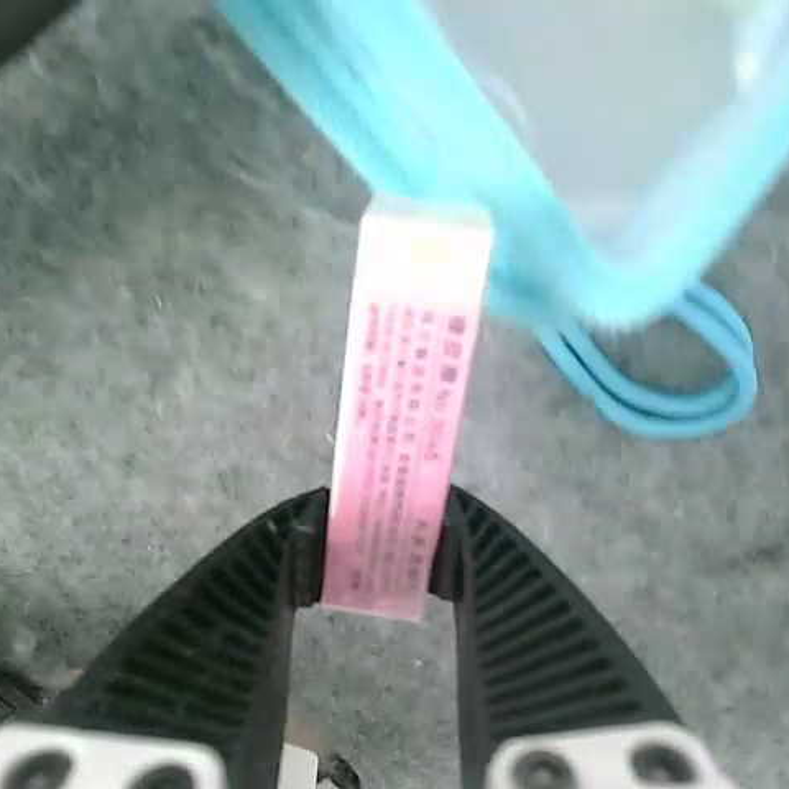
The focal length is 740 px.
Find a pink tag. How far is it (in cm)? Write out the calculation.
Pixel: (408, 378)
Edges: (374, 614), (429, 212)
Apparent size = sqrt((429 - 374)^2 + (614 - 212)^2) = 406 px
Actual size: about 6.8 cm
Depth = focal length * actual size / apparent size = 740 * 6.8 / 406 = 12.4 cm
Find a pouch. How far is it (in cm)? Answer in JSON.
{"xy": [625, 150], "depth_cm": 20.8}
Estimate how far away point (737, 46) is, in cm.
20.4
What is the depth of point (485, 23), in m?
0.198
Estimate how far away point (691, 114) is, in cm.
20.7
